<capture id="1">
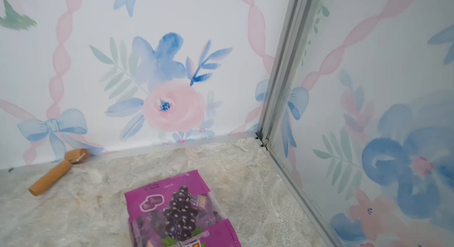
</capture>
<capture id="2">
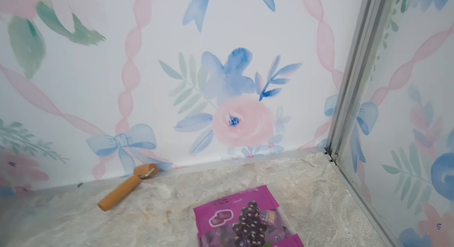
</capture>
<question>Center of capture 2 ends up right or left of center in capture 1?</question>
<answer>left</answer>
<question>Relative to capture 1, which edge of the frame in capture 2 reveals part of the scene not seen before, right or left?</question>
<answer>left</answer>
